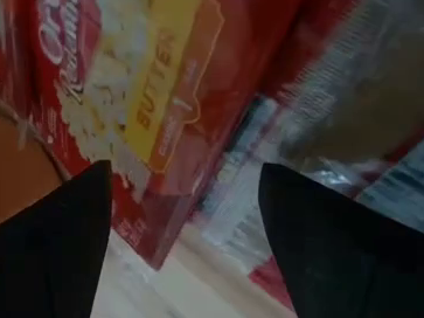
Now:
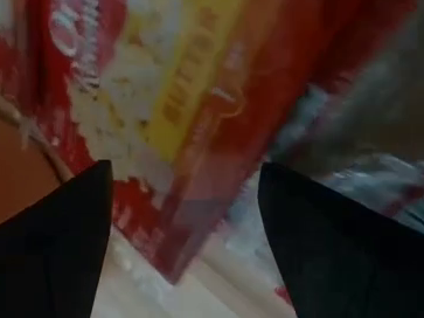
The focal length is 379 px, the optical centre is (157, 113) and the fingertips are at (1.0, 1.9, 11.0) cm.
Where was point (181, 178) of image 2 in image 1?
[156, 175]
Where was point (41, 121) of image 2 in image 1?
[37, 120]
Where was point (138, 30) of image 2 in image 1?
[111, 44]
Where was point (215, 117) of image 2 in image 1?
[178, 123]
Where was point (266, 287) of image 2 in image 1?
[241, 272]
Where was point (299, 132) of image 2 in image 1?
[254, 137]
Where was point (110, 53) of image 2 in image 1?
[89, 63]
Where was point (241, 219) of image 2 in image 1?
[212, 212]
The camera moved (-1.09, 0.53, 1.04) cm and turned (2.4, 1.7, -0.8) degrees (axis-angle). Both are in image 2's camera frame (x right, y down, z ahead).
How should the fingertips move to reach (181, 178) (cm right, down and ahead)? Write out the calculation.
In image 1: (156, 175)
Lens distortion: small
Without the rotation = (156, 175) rotated by (-2.4, -1.7, 0.8) degrees = (144, 191)
Disparity in x = 144 - 181 = -37 px
Pixels from centre = 144 - 157 = -13 px
Depth = (focal length * move right - pixels from centre * move ahead) / disparity = (379 * (-1.09) - (-13) * 1.04) / (-37) = (-413.11 - (-13.52)) / (-37) = -399.59 / (-37) = 10.8 cm
Right of the camera = (x - centre x) * depth / focal length = (181 - 157) * 10.8 / 379 = 0.7 cm
Down from the camera = (y - centre y) * depth / focal length = (178 - 113) * 10.8 / 379 = 1.9 cm
From the fingertips = (right, down, depth) - fingertips = (0.7, 1.9, 10.8) - (1.0, 1.9, 11.0) = (-0.3, 0.0, -0.2) cm
Between the fingers? yes
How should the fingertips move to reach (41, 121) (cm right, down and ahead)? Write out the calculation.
In image 1: (37, 120)
Lens distortion: small
Without the rotation = (37, 120) rotated by (-2.4, -1.7, 0.8) degrees = (24, 134)
Disparity in x = 24 - 41 = -17 px
Pixels from centre = 24 - 157 = -133 px
Depth = (focal length * move right - pixels from centre * move ahead) / disparity = (379 * (-1.09) - (-133) * 1.04) / (-17) = (-413.11 - (-138.32)) / (-17) = -274.79 / (-17) = 16.2 cm
Right of the camera = (x - centre x) * depth / focal length = (41 - 157) * 16.2 / 379 = -5.0 cm
Down from the camera = (y - centre y) * depth / focal length = (121 - 113) * 16.2 / 379 = 0.3 cm
From the fingertips = (right, down, depth) - fingertips = (-5.0, 0.3, 16.2) - (1.0, 1.9, 11.0) = (-6.0, -1.6, 5.2) cm
Between the fingers? no
